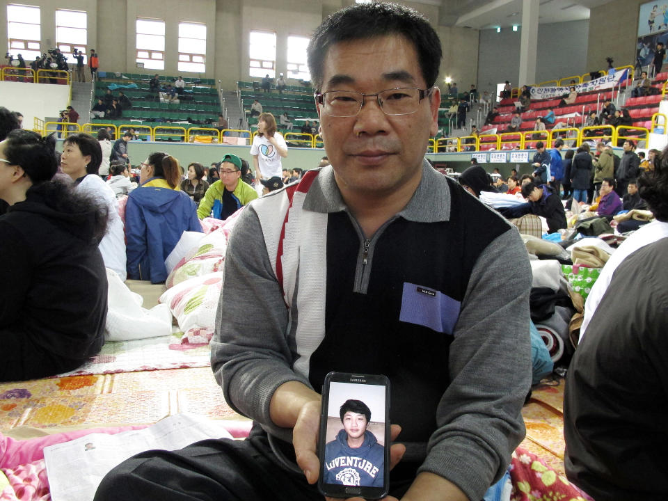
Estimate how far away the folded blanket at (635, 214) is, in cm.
469.5
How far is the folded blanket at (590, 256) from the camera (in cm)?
273.2
